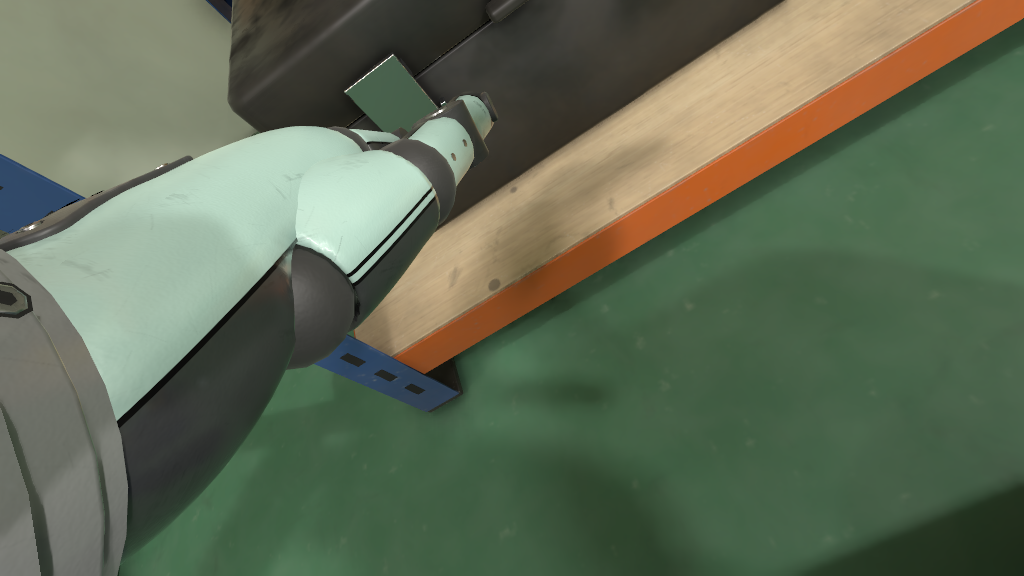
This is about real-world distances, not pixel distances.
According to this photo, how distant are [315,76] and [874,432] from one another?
410 millimetres

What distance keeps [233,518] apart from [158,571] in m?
0.114

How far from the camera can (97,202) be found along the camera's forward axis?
0.237 ft

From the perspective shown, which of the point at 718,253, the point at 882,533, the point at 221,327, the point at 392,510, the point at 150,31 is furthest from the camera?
the point at 150,31

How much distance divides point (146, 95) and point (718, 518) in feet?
2.494

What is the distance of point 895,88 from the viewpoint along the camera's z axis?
13.87 inches

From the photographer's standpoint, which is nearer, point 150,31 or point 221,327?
point 221,327

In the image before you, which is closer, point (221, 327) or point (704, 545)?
point (221, 327)

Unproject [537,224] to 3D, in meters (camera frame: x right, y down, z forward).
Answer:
(0.019, -0.048, 0.402)

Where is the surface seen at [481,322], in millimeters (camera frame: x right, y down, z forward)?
(-24, 27, 412)

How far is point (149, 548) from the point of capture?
59.9 cm

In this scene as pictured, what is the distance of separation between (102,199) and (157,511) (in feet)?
0.142

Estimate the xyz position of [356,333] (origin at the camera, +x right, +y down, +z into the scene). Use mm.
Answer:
(-131, 38, 444)

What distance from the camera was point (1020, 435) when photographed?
0.297m

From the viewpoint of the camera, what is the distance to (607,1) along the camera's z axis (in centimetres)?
34.0

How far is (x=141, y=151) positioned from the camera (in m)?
0.692

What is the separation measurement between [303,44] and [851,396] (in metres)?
0.406

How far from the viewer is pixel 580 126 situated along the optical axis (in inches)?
16.12

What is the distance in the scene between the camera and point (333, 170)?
0.100 meters

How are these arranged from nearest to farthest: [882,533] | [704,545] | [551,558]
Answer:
[882,533] → [704,545] → [551,558]

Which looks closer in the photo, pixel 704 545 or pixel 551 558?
pixel 704 545

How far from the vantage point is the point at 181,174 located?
83 millimetres

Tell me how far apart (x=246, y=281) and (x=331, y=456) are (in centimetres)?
51.2
